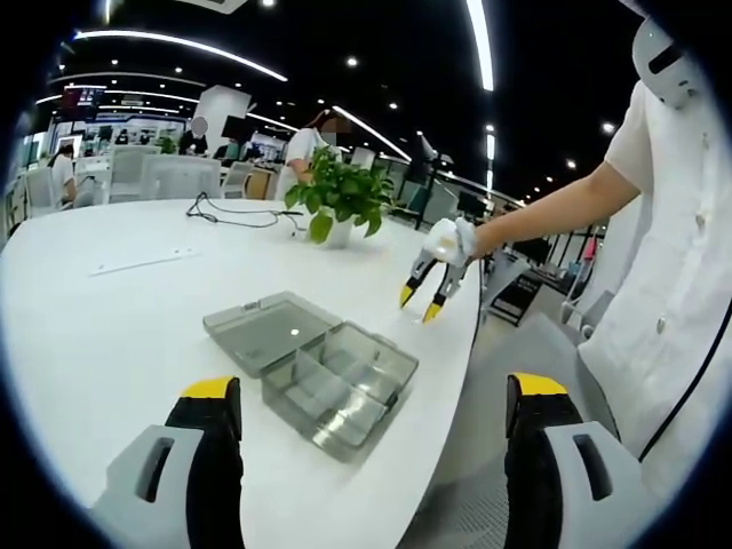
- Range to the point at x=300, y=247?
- 69.1 cm
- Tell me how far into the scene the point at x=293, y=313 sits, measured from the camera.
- 34.3 cm
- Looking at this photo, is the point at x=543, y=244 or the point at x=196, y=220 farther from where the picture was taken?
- the point at x=543, y=244
